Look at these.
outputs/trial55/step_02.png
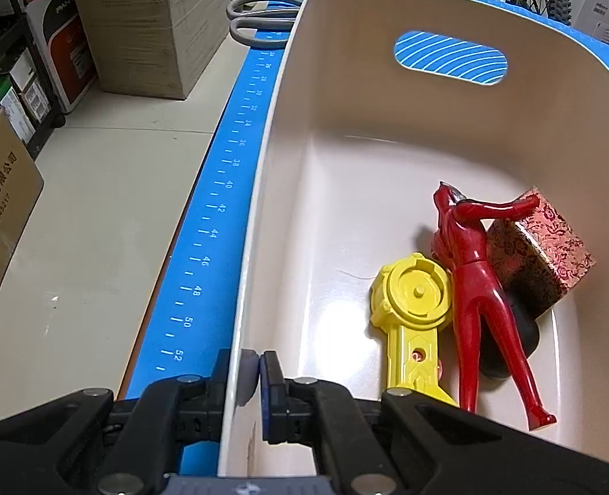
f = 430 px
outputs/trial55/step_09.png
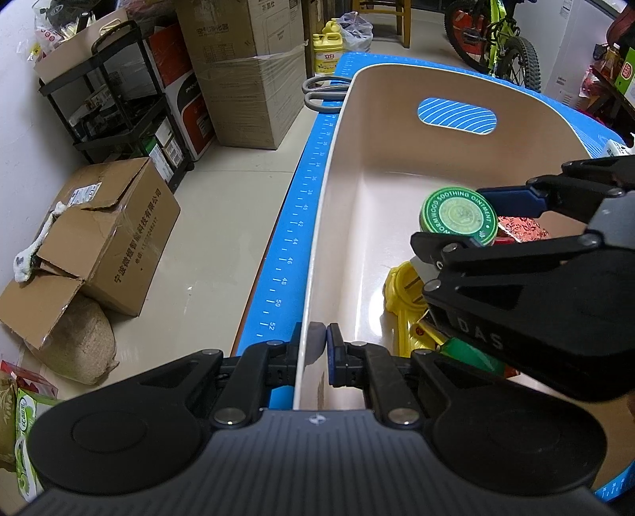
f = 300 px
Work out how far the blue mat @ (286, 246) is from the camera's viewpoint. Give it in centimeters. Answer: 25.9 centimetres
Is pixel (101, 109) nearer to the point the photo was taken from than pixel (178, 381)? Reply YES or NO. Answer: NO
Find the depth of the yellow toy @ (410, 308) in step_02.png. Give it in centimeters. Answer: 21.6 centimetres
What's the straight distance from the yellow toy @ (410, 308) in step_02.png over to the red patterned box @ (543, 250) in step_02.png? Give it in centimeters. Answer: 7.9 centimetres
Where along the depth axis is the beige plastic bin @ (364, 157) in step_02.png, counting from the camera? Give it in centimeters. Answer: 30.1 centimetres
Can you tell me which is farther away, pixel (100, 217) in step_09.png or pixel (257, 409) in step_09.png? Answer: Pixel (100, 217) in step_09.png
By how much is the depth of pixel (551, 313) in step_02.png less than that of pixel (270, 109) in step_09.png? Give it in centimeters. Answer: 61.3 centimetres
